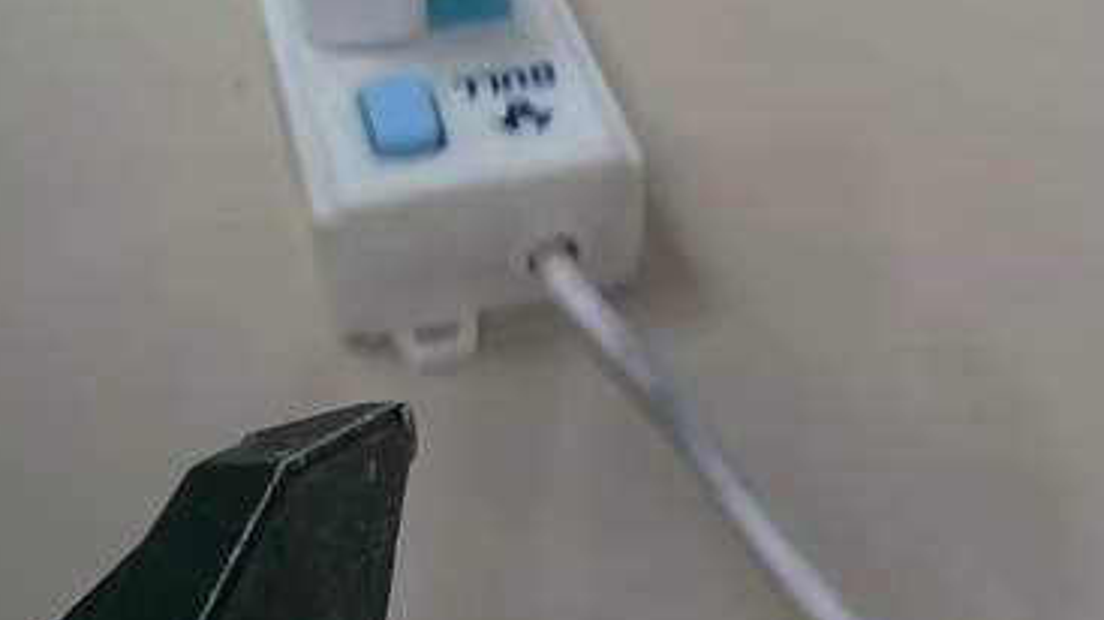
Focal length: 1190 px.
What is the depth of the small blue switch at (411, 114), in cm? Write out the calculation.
Physical size ~ 1.4 cm
Edge pixels: (364, 131), (438, 106)
Apparent size = sqrt((438 - 364)**2 + (131 - 106)**2) = 78 px
Distance from the camera = focal length * physical size / apparent size = 1190 * 1.4 / 78 = 21.4 cm
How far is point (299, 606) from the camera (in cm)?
7.4
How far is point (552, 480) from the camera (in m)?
0.213
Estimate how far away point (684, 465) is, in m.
0.217
